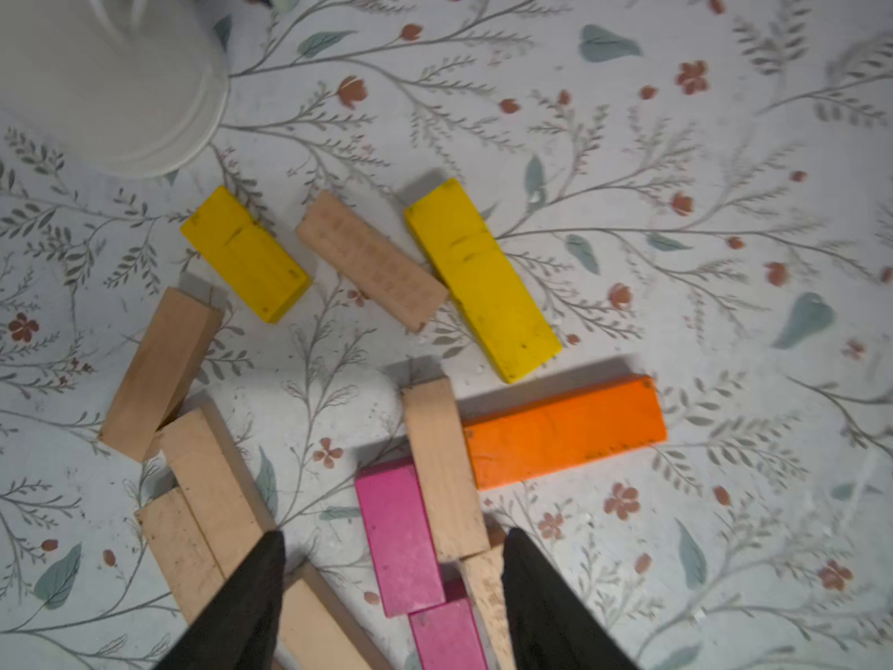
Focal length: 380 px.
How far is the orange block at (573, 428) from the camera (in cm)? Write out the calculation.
Physical span ≈ 8.7 cm
Endpoints: (470, 457), (659, 404)
Span in the image = √((659 - 470)² + (457 - 404)²) = 196 px
Depth = focal length × physical span / span in the image = 380 × 8.7 / 196 = 16.9 cm
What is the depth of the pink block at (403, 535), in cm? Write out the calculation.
Physical span ≈ 2.7 cm
Endpoints: (369, 544), (428, 530)
Span in the image = √((428 - 369)² + (544 - 530)²) = 61 px
Depth = focal length × physical span / span in the image = 380 × 2.7 / 61 = 16.8 cm
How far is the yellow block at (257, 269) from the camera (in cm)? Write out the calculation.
Physical span ≈ 6.1 cm
Endpoints: (200, 208), (292, 305)
Span in the image = √((292 - 200)² + (305 - 208)²) = 134 px
Depth = focal length × physical span / span in the image = 380 × 6.1 / 134 = 17.3 cm
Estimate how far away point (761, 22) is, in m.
0.19
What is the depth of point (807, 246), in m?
0.18
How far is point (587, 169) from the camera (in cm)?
18.7
